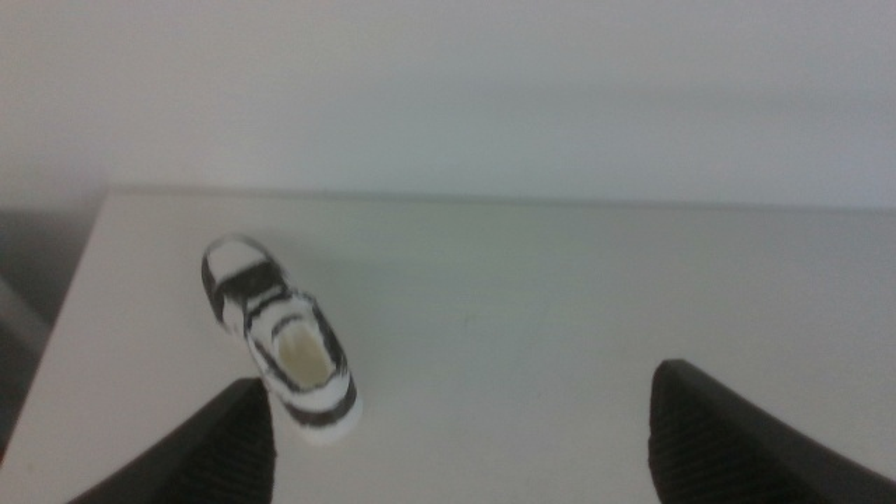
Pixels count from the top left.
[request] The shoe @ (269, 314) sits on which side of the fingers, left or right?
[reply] left
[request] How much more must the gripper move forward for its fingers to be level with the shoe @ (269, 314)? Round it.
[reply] approximately 10in
